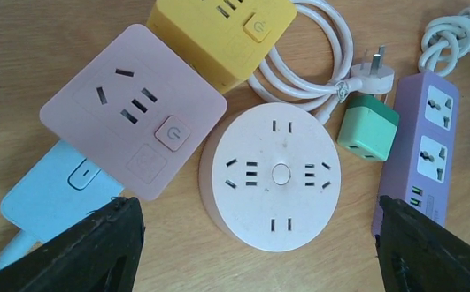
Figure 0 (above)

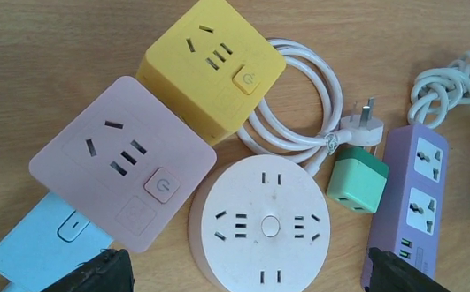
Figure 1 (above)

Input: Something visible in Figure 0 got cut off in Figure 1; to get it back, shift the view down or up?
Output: down
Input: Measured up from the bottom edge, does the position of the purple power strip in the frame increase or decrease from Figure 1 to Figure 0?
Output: increase
